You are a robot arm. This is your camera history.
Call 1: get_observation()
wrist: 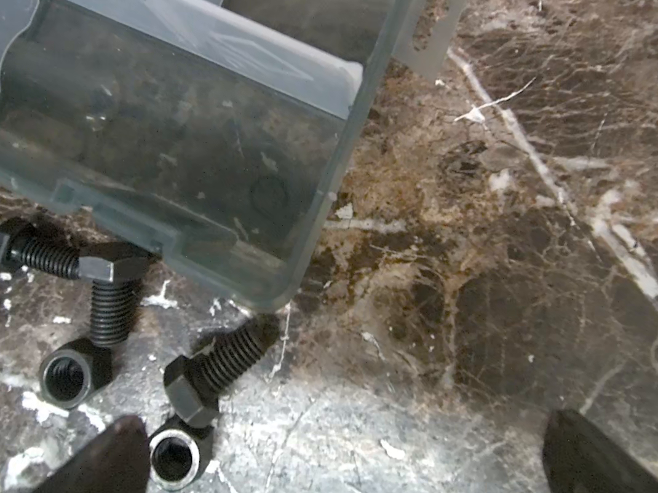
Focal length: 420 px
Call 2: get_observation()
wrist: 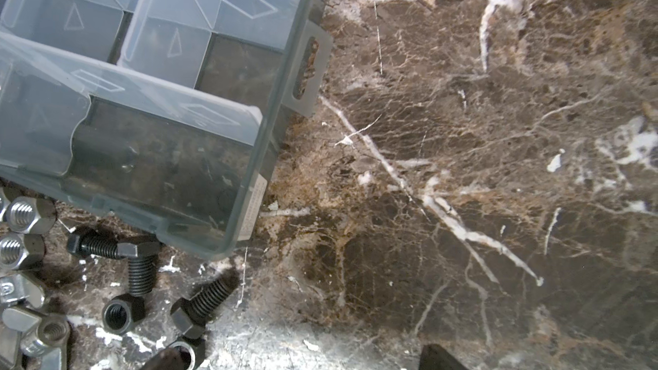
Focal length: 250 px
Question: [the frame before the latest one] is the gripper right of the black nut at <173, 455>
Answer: yes

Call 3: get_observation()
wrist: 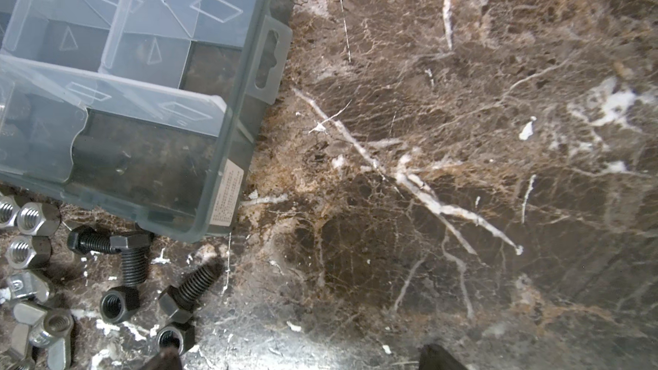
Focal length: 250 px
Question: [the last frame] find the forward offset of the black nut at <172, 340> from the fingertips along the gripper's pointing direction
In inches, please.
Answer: 2.1 inches

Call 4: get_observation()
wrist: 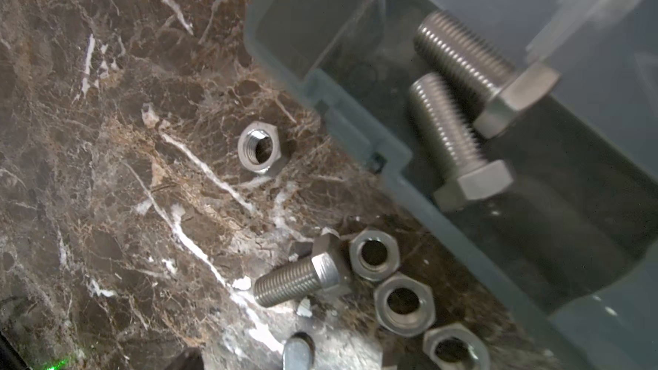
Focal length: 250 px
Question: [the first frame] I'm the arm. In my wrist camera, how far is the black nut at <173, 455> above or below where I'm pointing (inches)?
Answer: down: 2.5 inches

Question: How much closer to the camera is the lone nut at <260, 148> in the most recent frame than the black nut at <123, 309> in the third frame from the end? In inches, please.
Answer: 1.2 inches

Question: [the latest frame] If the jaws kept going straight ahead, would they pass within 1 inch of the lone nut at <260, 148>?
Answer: no

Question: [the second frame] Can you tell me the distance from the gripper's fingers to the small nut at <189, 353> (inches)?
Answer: 4.0 inches

